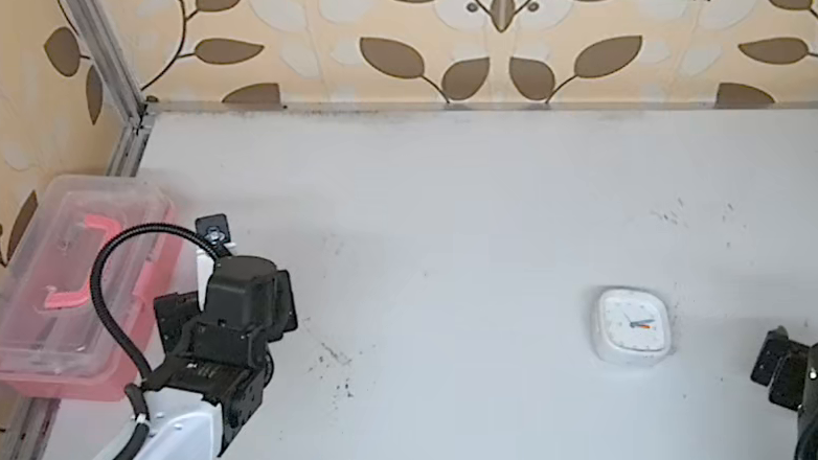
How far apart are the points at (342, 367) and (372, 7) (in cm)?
50.9
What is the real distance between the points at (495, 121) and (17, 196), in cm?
67.8
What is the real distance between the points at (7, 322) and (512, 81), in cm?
77.5
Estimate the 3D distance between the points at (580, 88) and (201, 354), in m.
0.767
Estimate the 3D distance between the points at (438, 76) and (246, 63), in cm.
30.0
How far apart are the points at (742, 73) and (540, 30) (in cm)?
33.5
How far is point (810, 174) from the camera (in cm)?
114.5
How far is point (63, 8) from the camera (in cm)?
108.3
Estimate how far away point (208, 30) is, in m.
1.148
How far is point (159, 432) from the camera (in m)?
0.557
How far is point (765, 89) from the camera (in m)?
1.241
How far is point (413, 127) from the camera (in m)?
1.217
